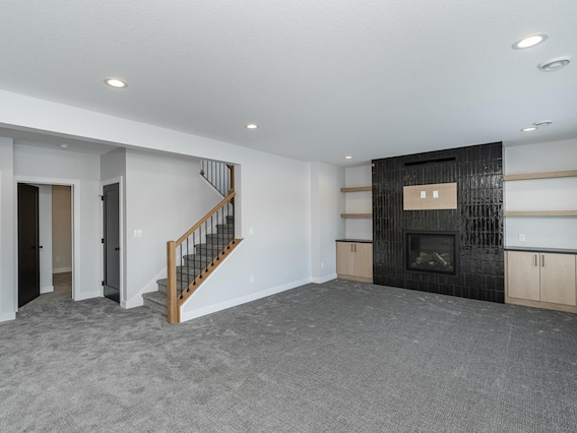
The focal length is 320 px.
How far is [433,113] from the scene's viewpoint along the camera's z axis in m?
3.73

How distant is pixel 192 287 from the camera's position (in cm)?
460

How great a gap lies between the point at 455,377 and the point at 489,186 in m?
3.71

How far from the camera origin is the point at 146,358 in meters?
3.17

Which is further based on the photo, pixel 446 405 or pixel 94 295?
pixel 94 295

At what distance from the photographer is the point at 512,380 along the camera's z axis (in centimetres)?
284

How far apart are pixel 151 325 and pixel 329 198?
4.48m

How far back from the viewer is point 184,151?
14.3 feet

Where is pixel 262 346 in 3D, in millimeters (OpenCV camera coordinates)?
(-294, 1443, 3506)

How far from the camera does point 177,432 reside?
6.90 feet

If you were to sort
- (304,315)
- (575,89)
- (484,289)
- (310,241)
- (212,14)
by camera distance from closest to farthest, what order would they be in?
(212,14) < (575,89) < (304,315) < (484,289) < (310,241)

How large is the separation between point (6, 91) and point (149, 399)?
10.0 ft

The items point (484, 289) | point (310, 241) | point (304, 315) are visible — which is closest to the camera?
point (304, 315)

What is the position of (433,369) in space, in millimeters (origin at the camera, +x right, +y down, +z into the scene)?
(1356, 1439, 3036)

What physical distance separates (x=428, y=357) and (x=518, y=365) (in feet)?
2.60

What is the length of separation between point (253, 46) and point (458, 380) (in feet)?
10.5

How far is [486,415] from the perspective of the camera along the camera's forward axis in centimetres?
236

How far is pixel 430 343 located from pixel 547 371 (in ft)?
3.29

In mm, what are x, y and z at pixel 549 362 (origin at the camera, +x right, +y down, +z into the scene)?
(2531, 1420, 3194)

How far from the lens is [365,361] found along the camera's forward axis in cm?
318

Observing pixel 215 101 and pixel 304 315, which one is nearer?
pixel 215 101

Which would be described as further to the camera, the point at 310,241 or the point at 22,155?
the point at 310,241

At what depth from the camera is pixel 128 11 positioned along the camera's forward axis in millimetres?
1781
